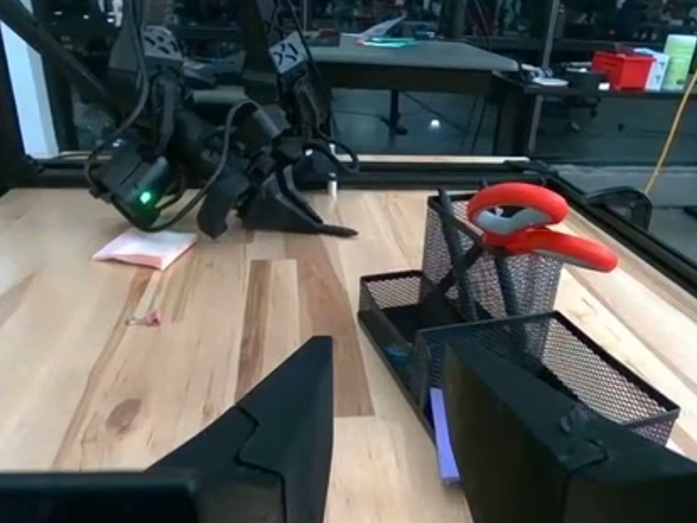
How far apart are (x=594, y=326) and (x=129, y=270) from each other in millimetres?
414

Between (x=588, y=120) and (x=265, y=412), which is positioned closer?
(x=265, y=412)

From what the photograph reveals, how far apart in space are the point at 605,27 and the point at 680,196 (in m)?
1.18

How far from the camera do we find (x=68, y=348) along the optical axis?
391 mm

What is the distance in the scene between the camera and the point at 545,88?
224.4 centimetres

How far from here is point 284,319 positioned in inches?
17.43

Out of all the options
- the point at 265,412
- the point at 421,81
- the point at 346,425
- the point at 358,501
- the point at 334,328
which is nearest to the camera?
the point at 265,412

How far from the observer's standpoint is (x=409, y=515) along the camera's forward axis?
0.894 ft

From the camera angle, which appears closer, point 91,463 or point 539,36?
point 91,463

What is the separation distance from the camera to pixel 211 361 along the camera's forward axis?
1.265 ft

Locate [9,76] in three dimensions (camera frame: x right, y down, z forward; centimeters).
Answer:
(-41.3, -22.5, 65.6)

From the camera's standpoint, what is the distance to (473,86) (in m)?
1.03

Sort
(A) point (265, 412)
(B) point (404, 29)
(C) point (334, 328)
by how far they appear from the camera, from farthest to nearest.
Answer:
(B) point (404, 29), (C) point (334, 328), (A) point (265, 412)

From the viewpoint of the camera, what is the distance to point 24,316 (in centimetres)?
42.5

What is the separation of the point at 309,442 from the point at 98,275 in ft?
1.56

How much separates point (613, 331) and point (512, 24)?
11.439 feet

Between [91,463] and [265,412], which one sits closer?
[265,412]

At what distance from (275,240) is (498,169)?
1.301 feet

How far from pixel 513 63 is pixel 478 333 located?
86.5 centimetres

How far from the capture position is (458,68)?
39.77 inches

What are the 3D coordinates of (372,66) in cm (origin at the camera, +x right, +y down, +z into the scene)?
(4.4, -36.1, 101.3)

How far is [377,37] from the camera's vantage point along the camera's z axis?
4.289 ft

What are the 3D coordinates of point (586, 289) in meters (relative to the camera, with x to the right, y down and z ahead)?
(0.222, 0.026, 0.510)
